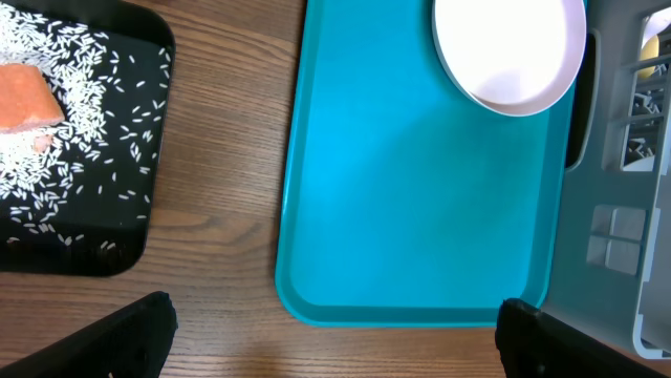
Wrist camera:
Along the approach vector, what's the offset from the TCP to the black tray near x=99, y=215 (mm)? Around 154 mm forward.
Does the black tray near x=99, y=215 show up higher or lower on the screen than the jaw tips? The black tray near x=99, y=215 is higher in the photo.
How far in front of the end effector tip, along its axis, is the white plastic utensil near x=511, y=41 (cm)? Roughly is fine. The white plastic utensil near x=511, y=41: 32 cm.
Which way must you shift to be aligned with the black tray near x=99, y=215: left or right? The black tray near x=99, y=215? left.
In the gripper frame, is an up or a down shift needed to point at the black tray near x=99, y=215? It's down.
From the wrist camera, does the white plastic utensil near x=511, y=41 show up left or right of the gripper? Confirmed: right.
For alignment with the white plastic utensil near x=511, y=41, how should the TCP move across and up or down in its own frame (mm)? You'd move 185 mm right and 56 mm up.
